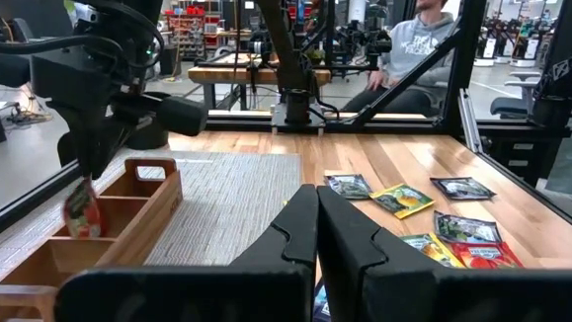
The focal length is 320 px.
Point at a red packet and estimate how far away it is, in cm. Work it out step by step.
Location: (481, 256)
Opposite edges: (455, 255), (514, 255)
Apparent size = 514 - 455 = 59 px
Real size ~ 6.6 cm
Depth = focal length * real size / apparent size = 320 * 6.6 / 59 = 35.8 cm
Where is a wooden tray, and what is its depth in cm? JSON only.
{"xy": [138, 201], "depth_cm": 37.1}
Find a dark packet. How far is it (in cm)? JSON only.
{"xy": [350, 185], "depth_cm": 51.6}
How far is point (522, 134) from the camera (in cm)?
75.2
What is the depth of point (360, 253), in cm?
6.4
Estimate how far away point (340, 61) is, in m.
2.02
